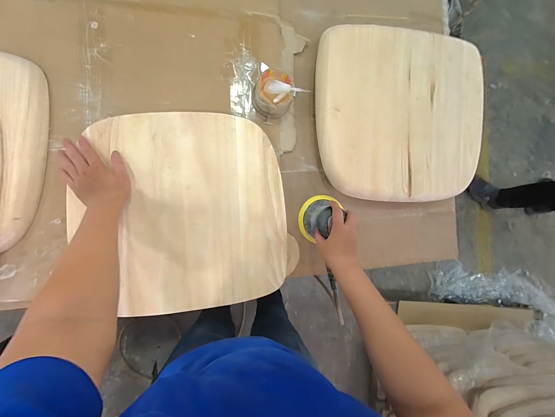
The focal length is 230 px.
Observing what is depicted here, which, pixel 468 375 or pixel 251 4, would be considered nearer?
pixel 251 4

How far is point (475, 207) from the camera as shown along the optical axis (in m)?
1.388

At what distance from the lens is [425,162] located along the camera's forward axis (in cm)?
56.0

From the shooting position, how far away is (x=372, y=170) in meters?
0.542

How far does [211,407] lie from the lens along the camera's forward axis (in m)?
0.189

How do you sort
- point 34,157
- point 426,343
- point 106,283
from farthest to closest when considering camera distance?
point 426,343 > point 34,157 > point 106,283

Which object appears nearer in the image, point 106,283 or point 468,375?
point 106,283

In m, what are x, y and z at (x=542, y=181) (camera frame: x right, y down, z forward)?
(1.681, -0.170, 1.479)

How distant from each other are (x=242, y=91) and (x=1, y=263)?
2.013 feet

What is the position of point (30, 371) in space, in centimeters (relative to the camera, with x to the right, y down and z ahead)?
(-21.2, 14.0, 20.1)

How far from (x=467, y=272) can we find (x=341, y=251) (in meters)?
1.344

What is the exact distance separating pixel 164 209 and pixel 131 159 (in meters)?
0.120

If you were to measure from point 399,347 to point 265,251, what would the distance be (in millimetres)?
295

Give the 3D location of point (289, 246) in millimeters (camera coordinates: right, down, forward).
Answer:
(30, 93, 569)

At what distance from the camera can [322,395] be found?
0.247m

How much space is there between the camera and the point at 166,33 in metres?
0.522

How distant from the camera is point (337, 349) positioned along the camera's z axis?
4.280ft

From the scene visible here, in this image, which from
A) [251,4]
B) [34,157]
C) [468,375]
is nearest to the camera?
[34,157]

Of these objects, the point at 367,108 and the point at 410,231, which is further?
the point at 410,231

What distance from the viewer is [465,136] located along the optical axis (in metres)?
0.573

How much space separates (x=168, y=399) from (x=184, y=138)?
446mm

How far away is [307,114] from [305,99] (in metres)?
0.035

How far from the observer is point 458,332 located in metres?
1.120
